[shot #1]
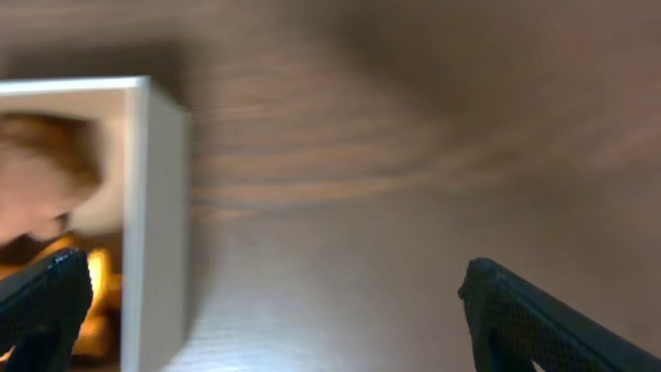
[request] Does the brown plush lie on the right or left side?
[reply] left
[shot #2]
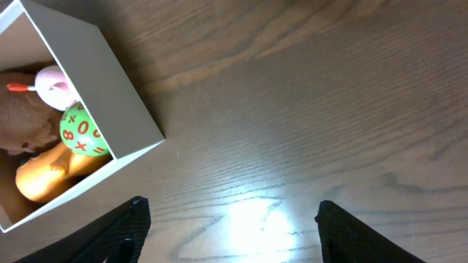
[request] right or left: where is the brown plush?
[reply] left
